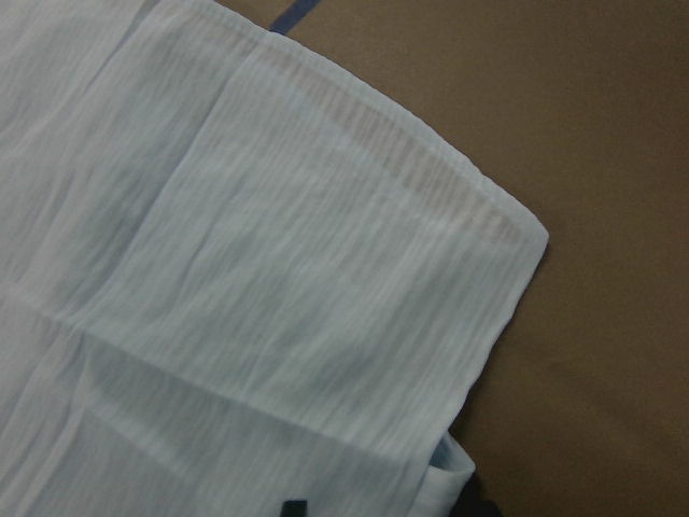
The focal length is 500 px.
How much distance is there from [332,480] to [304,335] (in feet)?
0.17

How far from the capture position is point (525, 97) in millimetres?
191

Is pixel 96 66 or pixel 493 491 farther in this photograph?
pixel 96 66

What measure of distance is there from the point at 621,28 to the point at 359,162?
0.11 m

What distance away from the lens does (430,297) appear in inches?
6.95

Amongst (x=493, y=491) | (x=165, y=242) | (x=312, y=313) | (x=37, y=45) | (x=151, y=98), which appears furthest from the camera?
(x=37, y=45)

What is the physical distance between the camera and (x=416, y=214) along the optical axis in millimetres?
186

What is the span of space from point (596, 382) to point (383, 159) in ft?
0.35

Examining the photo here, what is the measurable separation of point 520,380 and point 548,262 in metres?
0.04

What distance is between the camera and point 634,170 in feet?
0.57

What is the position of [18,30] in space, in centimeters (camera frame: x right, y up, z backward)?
(-17.8, 12.3, -26.9)

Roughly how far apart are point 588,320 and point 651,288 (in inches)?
0.89

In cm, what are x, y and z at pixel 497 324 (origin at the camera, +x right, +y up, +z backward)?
(5.1, -2.3, -16.8)

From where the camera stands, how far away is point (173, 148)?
0.711ft

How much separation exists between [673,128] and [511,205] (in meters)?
0.06

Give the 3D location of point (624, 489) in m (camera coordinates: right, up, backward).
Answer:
(0.084, -0.070, -0.149)

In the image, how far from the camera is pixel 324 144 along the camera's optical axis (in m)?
0.20

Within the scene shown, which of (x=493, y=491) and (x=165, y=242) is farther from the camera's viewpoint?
(x=165, y=242)

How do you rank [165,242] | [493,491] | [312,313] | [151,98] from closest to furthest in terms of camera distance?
[493,491] < [312,313] < [165,242] < [151,98]

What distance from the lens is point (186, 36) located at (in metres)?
0.24

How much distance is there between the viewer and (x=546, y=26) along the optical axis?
197 millimetres

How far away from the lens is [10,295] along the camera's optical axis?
0.711 feet
